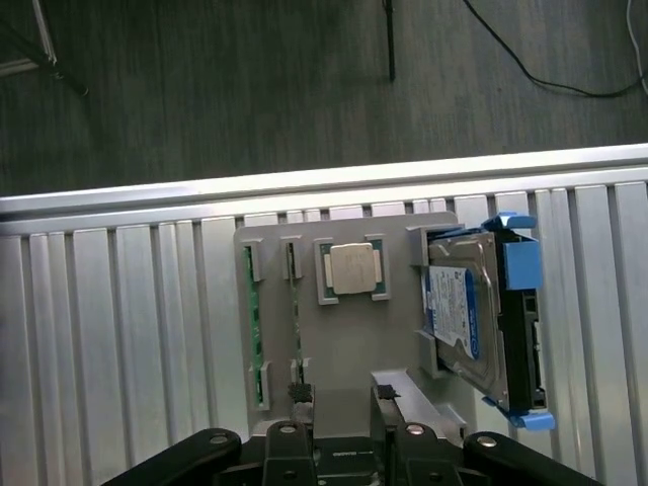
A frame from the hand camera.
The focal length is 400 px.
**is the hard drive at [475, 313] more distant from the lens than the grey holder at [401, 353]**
no

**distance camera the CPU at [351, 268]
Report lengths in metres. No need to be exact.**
0.35 meters

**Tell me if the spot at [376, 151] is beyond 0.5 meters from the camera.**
yes

